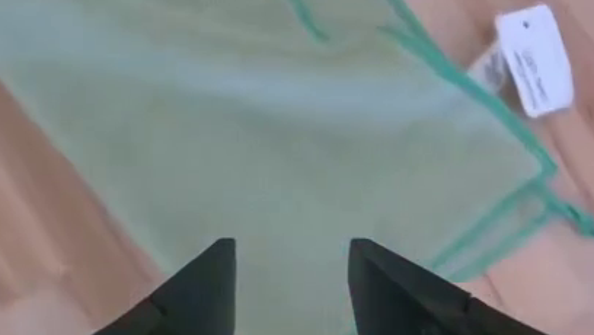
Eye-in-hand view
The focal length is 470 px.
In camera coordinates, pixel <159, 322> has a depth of 64 millimetres.
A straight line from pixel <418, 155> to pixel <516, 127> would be 49 millimetres long.
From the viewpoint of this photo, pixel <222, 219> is 239 millimetres away.
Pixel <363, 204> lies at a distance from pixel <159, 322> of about 186 millimetres.
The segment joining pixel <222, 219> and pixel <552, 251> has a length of 165 millimetres.
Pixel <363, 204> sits 242 millimetres from the camera.
